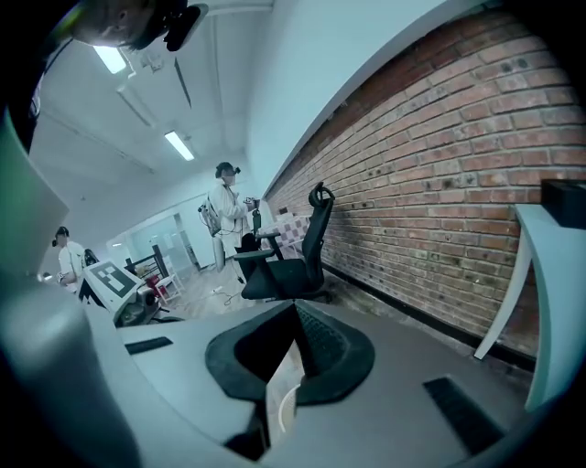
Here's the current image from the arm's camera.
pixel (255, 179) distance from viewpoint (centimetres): 353
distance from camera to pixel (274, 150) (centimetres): 160
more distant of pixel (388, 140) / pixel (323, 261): pixel (323, 261)
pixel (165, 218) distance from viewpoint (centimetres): 341
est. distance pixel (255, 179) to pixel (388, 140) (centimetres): 350
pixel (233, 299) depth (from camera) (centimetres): 175
